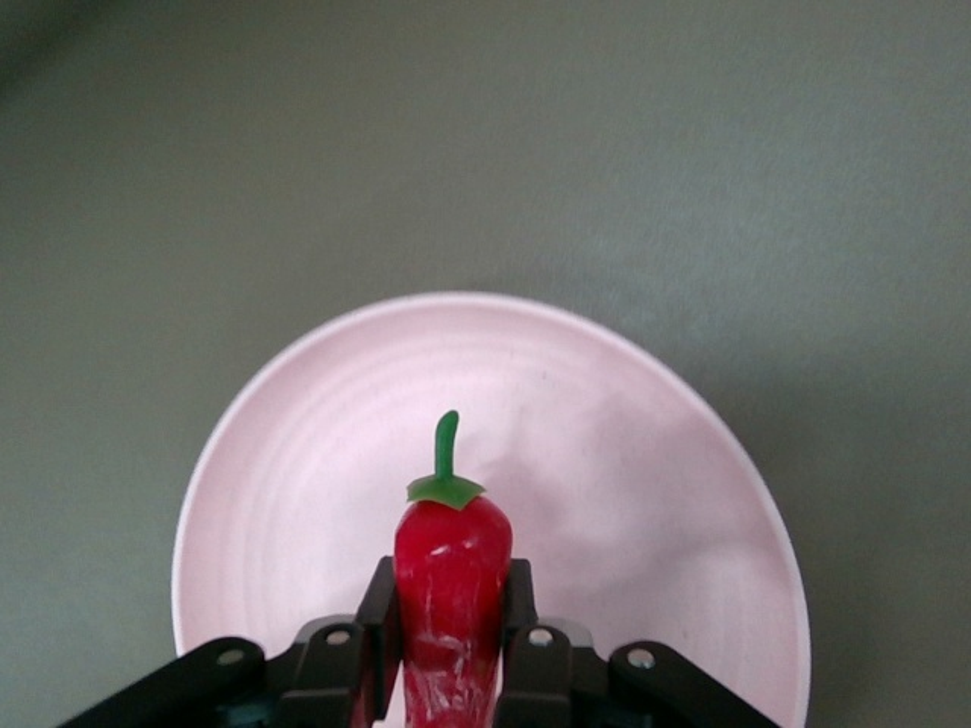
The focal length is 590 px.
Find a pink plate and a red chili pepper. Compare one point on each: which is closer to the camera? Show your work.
Pink plate: pixel (648, 530), depth ≈ 18.1 cm
Red chili pepper: pixel (452, 539), depth ≈ 14.0 cm
Compare the depths: 14.0 < 18.1
Closer: red chili pepper
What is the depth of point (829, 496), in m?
0.176
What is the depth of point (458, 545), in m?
0.139
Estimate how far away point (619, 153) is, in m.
0.188
